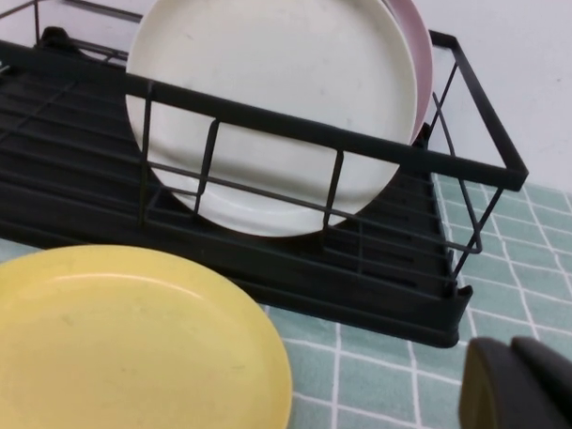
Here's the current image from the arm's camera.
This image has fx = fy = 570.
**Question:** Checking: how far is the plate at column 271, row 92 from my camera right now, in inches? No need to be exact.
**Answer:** 16

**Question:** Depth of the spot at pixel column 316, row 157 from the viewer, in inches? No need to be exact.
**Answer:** 16

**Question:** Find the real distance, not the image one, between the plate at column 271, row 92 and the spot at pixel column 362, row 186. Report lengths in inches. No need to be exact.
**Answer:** 4

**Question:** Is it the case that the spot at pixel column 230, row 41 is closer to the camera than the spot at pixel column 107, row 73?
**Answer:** no

